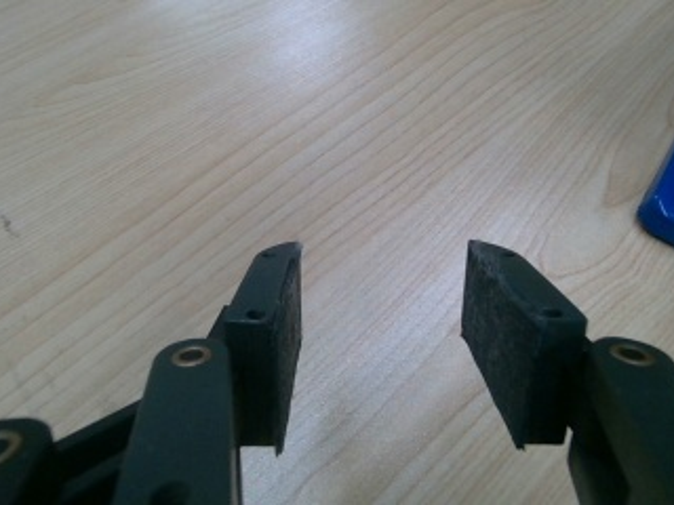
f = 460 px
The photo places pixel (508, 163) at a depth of 19.4 cm.
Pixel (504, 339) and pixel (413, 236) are 9.7 cm apart.
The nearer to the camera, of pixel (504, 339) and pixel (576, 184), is pixel (504, 339).
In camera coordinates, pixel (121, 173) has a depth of 20.5 cm.
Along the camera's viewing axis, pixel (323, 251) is 17.8 cm out.
